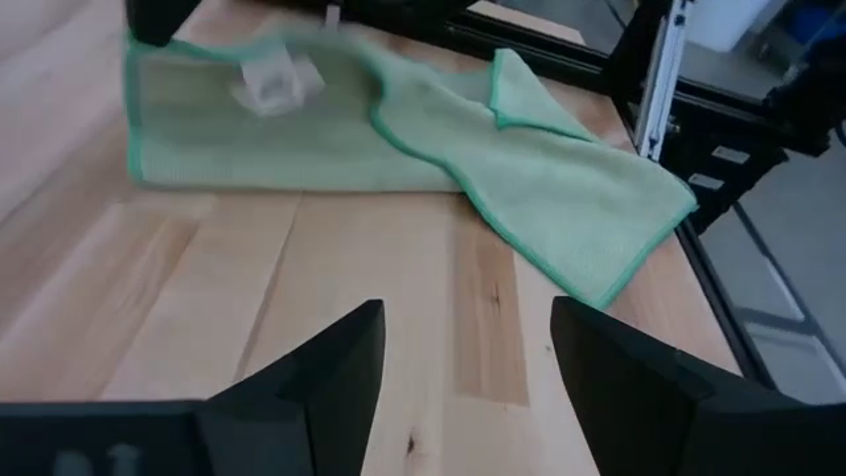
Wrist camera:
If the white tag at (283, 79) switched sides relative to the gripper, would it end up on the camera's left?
no
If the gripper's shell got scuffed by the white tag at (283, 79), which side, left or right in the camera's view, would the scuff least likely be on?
right
